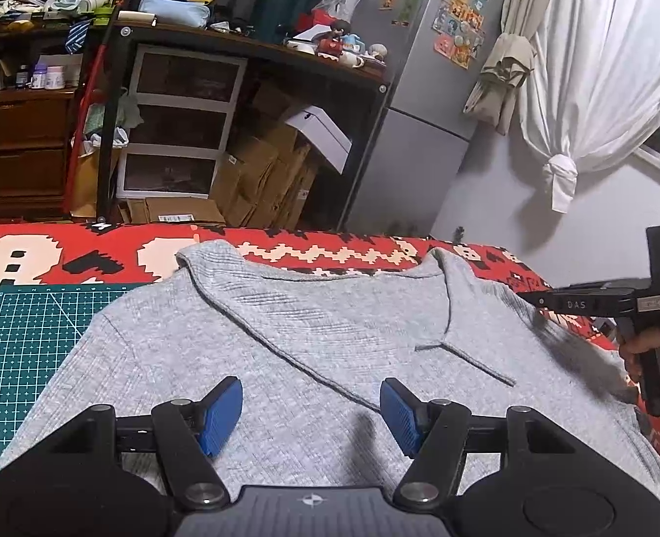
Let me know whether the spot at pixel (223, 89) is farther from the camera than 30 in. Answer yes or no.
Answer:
Yes
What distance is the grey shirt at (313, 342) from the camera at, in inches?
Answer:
Approximately 8.1 in
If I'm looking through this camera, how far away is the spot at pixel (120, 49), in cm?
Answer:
Approximately 82.1 cm
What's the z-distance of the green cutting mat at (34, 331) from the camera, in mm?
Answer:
Approximately 146 mm
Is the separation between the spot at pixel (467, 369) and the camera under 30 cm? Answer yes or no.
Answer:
Yes
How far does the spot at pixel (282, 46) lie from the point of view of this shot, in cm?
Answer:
Approximately 107.9 cm
